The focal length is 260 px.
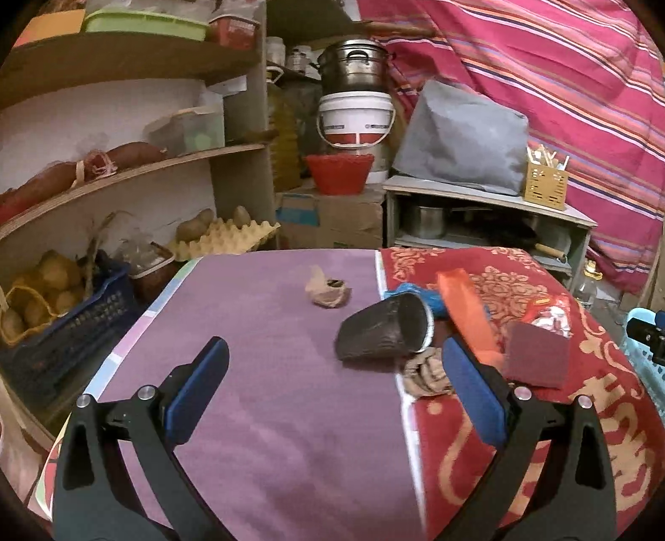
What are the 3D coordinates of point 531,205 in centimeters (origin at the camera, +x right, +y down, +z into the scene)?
(61.3, -19.7, 61.1)

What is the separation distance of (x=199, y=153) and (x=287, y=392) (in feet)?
1.744

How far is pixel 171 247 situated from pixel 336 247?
0.519 metres

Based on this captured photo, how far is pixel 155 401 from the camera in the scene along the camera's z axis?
60 mm

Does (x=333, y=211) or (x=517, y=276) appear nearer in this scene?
(x=517, y=276)

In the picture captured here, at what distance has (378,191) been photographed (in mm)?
840

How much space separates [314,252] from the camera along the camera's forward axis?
46.4 centimetres

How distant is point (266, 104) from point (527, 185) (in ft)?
2.810

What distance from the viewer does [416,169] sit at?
906mm

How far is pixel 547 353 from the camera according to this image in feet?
0.621

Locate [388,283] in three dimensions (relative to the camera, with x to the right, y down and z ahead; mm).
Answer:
(83, 19, 382)

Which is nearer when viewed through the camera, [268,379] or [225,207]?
[268,379]

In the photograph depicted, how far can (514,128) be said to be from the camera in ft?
1.958

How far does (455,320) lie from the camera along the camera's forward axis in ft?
0.783

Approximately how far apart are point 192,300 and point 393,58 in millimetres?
1142

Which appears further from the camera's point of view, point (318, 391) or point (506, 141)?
point (506, 141)

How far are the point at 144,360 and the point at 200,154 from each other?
0.455 metres

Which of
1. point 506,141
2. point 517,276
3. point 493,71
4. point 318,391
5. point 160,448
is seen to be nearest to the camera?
point 160,448

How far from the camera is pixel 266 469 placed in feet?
0.505

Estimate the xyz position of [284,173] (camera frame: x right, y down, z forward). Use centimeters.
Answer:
(-17.6, -35.4, 90.2)

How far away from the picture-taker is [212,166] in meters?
0.820

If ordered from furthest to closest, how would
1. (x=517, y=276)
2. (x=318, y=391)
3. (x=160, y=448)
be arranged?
(x=517, y=276) > (x=318, y=391) > (x=160, y=448)

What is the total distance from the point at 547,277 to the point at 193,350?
0.579 metres
